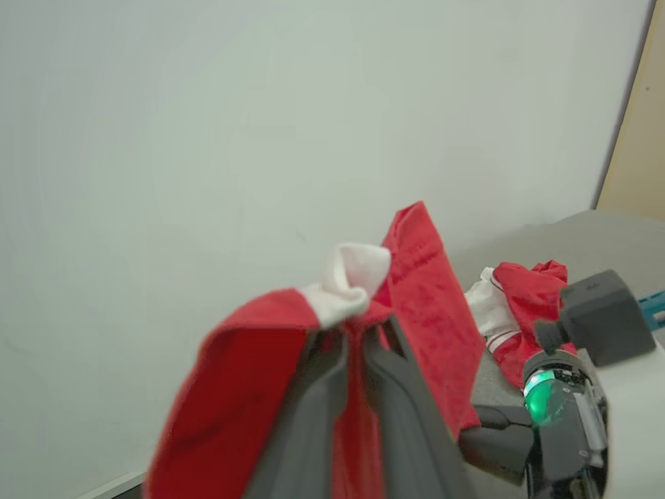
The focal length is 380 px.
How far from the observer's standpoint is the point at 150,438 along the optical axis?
2.089ft

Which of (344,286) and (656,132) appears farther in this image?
(656,132)

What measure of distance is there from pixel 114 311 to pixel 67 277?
7.9cm

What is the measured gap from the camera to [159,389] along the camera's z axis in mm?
621

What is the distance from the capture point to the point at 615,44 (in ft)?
3.861

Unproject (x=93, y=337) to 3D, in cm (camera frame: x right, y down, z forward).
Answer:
(-34.0, 12.5, 53.2)

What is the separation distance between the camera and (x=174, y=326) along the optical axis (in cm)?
60.4

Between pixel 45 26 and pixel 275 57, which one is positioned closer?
pixel 45 26

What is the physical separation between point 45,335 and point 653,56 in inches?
67.94

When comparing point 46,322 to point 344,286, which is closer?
point 344,286

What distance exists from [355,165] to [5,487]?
0.754 metres

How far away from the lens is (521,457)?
0.199 meters

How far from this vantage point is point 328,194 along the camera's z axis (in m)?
0.710

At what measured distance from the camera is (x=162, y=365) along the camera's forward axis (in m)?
0.611

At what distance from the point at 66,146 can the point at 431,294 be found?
0.497 meters

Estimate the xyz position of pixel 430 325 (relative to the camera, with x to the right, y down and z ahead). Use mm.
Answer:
(33, 26, 125)

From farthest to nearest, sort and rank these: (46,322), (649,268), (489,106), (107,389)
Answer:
(489,106) → (649,268) → (107,389) → (46,322)

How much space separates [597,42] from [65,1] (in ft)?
4.370

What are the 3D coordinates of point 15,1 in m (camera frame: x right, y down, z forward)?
(-0.326, -0.255, 0.390)

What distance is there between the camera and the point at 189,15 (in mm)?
490

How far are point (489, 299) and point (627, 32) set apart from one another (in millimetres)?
1254

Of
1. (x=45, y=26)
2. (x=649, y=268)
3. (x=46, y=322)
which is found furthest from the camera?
(x=649, y=268)

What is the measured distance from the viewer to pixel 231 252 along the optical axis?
0.626 metres
